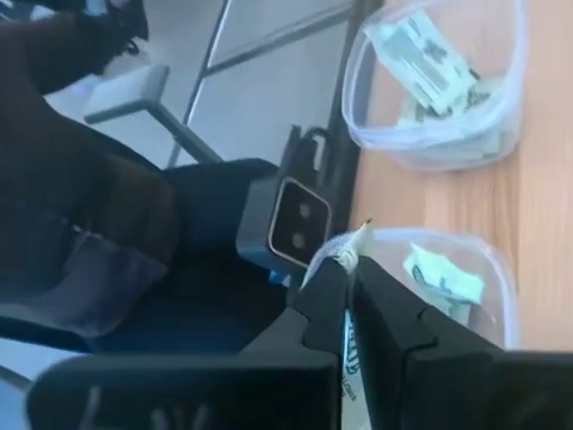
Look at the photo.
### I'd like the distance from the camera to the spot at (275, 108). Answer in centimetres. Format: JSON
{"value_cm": 170.7}

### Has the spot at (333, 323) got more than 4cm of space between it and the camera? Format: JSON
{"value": true}

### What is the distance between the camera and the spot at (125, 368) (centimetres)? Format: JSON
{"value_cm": 3.5}

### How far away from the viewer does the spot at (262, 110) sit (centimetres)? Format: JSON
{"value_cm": 176.7}

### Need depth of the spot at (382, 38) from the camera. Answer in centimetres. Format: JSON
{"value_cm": 19.4}

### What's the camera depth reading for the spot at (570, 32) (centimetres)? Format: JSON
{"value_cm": 18.8}

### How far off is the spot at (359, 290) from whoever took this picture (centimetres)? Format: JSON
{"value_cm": 8.4}

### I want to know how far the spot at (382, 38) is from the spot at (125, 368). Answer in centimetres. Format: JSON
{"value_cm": 20.0}

